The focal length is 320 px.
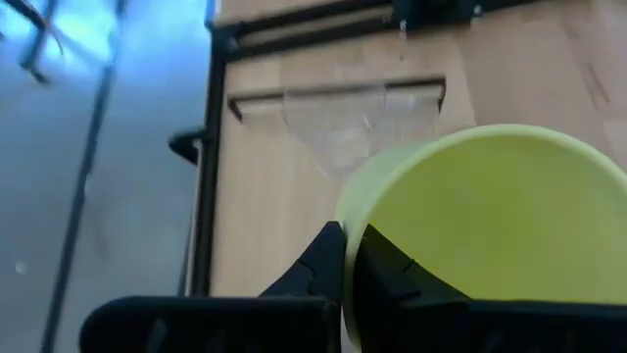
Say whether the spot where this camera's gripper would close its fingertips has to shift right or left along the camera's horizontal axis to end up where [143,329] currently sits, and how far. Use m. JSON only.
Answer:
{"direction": "left", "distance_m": 0.029}

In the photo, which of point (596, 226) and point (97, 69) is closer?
point (596, 226)

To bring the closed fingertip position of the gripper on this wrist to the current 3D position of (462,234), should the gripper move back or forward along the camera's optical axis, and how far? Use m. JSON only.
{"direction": "forward", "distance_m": 0.023}

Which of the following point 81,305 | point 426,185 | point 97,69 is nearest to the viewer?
point 426,185

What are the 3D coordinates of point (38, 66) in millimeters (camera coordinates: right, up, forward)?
(-1890, 769, 2135)

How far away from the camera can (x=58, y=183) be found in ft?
5.721

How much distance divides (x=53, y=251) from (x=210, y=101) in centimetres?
165.4

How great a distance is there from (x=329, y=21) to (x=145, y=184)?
55.75 inches

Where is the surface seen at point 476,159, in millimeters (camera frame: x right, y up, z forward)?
(58, 7, 114)

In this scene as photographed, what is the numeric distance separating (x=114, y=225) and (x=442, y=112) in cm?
166.3

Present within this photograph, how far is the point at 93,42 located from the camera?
2.091m

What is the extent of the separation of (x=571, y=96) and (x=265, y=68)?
455mm

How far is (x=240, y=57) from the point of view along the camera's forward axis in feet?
1.842

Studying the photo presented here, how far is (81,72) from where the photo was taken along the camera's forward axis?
6.618ft

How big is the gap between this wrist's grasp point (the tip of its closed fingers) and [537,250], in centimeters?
7.3

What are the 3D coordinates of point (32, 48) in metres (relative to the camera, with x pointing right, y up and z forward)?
(-2.000, 0.921, 2.215)

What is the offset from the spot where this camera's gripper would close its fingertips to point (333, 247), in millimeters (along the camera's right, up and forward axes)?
(-6, 2, -28)

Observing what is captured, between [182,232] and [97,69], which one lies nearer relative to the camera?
[182,232]

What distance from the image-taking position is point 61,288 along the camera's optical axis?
1.514 m

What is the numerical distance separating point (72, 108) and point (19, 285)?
103.0cm

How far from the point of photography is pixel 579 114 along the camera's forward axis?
1.352 ft

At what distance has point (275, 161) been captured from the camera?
0.313 m

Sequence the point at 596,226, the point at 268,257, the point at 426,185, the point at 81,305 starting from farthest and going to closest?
the point at 81,305 > the point at 268,257 > the point at 426,185 > the point at 596,226

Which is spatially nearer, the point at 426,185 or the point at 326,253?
the point at 326,253

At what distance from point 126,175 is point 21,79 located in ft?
4.223

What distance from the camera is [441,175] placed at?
0.124 m

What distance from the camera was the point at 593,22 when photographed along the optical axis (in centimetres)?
45.3
